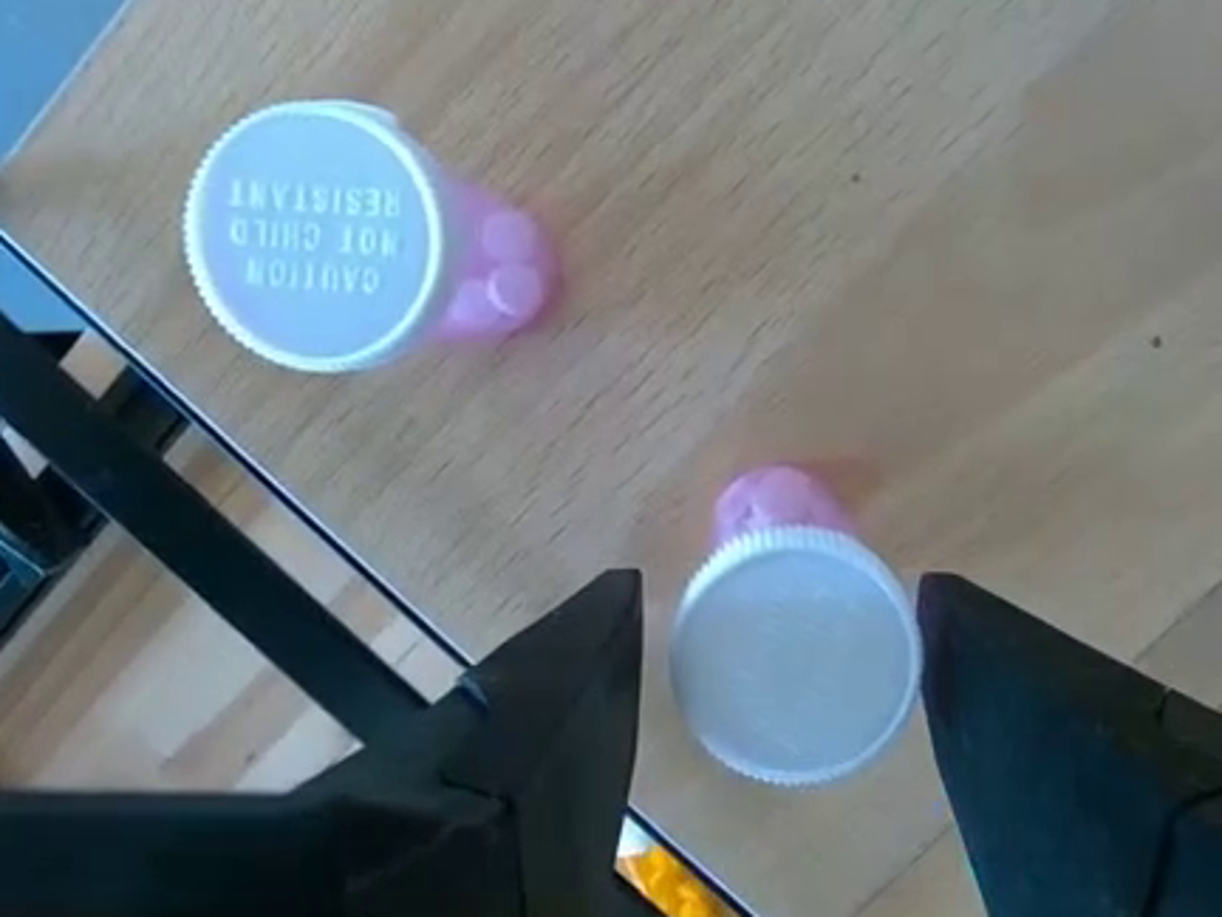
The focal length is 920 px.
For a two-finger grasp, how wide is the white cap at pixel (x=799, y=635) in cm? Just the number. 2.5
